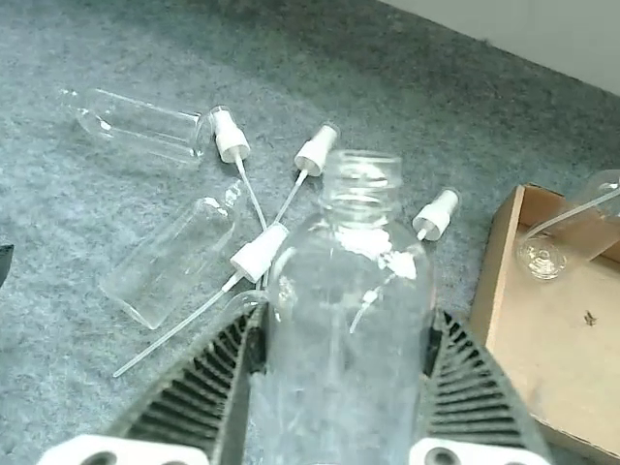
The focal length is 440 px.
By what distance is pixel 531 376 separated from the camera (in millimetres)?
289

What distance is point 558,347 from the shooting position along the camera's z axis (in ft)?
0.986

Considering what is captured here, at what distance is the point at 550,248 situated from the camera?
33.3cm

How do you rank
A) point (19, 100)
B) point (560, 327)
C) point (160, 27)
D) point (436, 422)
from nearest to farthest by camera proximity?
1. point (436, 422)
2. point (560, 327)
3. point (19, 100)
4. point (160, 27)

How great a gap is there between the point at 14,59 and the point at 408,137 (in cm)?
34.1

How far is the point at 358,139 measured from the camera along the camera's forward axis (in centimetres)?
36.7

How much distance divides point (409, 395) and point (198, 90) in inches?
13.02

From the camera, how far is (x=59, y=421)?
0.248 metres

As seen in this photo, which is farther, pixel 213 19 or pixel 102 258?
pixel 213 19

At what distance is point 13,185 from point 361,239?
0.308m

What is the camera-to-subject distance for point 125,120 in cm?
35.0

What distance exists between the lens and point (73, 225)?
30.4 cm

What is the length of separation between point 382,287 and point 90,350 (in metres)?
0.230

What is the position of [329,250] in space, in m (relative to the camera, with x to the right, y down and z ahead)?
(0.002, 0.004, 0.111)

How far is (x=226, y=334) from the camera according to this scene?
0.108 m

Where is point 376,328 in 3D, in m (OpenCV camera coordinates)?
(0.014, 0.024, 0.109)

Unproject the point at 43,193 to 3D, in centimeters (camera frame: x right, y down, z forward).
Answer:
(-19.8, -2.9, 31.2)

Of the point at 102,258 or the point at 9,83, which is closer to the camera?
the point at 102,258

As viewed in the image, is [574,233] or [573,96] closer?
[574,233]

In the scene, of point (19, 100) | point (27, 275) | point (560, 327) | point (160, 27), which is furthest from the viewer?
point (160, 27)

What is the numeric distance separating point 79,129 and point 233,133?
4.83 inches

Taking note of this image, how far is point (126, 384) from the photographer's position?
0.262 metres

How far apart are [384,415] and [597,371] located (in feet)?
0.827
